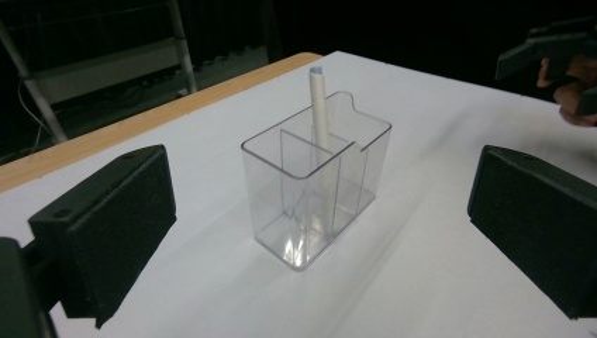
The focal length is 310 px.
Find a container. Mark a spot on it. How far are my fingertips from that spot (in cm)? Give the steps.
Where the fingertips would meet: pixel (325, 174), depth ~ 11.2 cm
Container: pixel (317, 190), depth ~ 21.1 cm
Forward = object depth - fingertip depth = 21.1 - 11.2 = 9.9 cm
Right of the fingertips ~ 0.3 cm
Down from the fingertips ~ 1.3 cm
Distance = sqrt(forward**2 + right**2 + down**2) = sqrt(9.9**2 + 0.3**2 + 1.3**2) = 10.0 cm
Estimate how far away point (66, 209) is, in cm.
5.9
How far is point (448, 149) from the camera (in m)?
0.396
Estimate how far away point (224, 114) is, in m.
0.472
